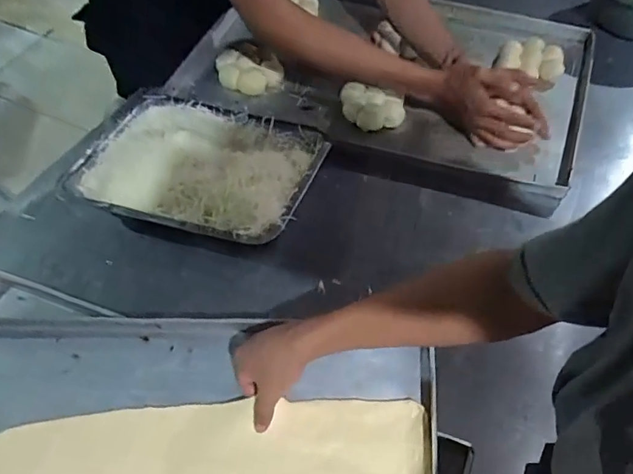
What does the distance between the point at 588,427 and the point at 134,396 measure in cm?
50.5

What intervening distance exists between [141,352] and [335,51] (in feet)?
1.683

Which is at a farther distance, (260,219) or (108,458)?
(260,219)

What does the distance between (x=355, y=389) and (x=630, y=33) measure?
0.896 meters

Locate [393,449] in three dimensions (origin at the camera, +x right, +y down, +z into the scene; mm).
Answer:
(87, 240, 527)

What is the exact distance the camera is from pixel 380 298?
0.466m

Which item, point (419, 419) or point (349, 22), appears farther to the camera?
point (349, 22)

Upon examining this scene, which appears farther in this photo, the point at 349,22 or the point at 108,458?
the point at 349,22

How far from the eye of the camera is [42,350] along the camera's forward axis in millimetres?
667

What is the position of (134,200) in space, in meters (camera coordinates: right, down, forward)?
(-0.249, -0.047, 0.760)

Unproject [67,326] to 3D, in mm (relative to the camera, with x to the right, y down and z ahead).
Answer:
(-301, 116, 669)

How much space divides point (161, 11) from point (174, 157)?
37.6 cm

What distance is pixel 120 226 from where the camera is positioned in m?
0.792

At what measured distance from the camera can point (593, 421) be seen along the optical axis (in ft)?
1.113

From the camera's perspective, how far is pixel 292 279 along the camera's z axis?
700mm

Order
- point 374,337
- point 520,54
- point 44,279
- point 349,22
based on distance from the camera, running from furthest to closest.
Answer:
point 349,22 → point 520,54 → point 44,279 → point 374,337

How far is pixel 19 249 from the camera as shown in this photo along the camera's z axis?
799 mm

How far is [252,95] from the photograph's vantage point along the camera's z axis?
94.7 cm

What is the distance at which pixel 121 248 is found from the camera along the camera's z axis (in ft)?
2.566

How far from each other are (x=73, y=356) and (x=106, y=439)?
0.464 ft

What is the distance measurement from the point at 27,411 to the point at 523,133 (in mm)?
786

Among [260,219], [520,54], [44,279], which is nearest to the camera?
[260,219]

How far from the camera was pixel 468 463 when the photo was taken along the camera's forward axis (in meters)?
0.508
